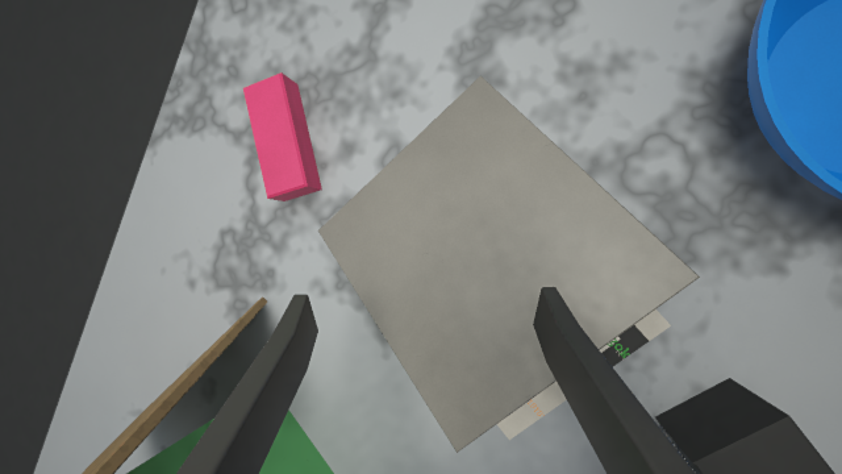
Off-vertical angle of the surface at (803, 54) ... 90 degrees
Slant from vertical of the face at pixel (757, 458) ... 90 degrees
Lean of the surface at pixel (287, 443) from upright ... 0 degrees
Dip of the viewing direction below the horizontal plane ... 77 degrees
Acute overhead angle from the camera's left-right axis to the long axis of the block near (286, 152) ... 76 degrees
